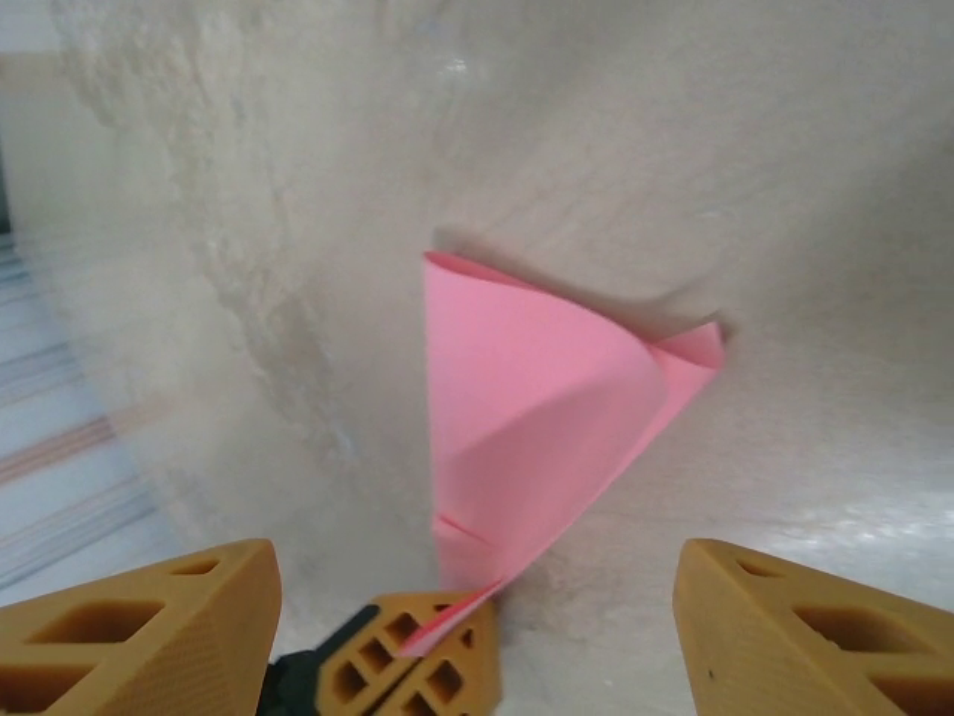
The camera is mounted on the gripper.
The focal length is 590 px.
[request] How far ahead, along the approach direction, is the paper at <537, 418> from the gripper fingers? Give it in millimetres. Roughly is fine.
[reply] 73
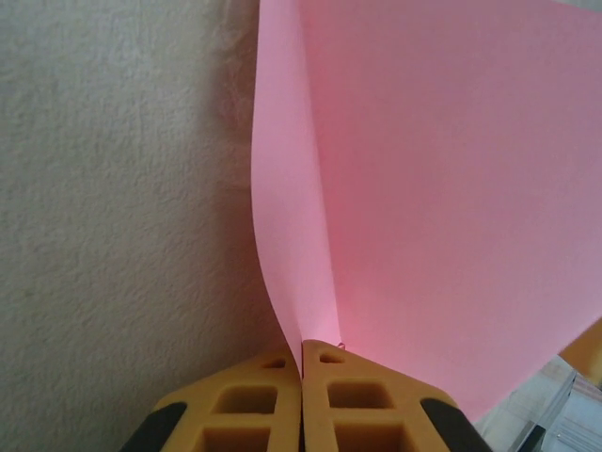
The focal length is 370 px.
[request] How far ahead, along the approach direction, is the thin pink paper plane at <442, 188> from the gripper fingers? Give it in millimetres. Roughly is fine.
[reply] 26
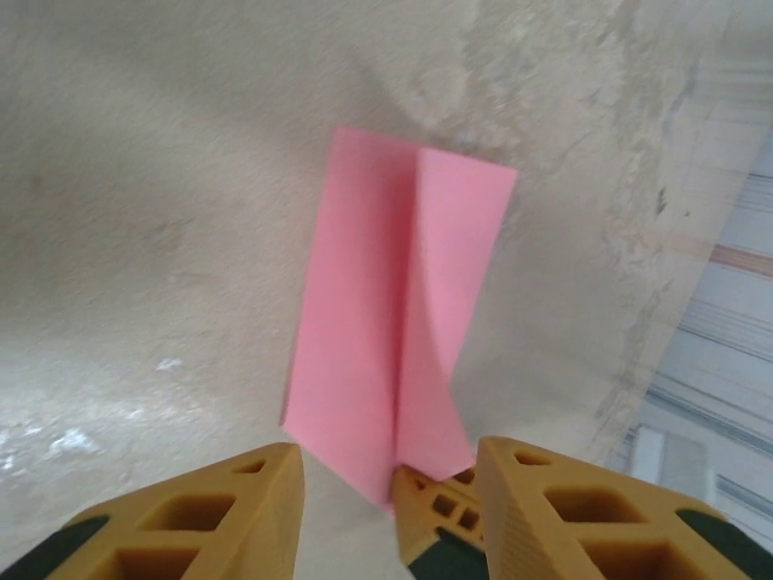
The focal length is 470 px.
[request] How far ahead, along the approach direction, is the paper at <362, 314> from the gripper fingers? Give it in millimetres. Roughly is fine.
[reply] 82
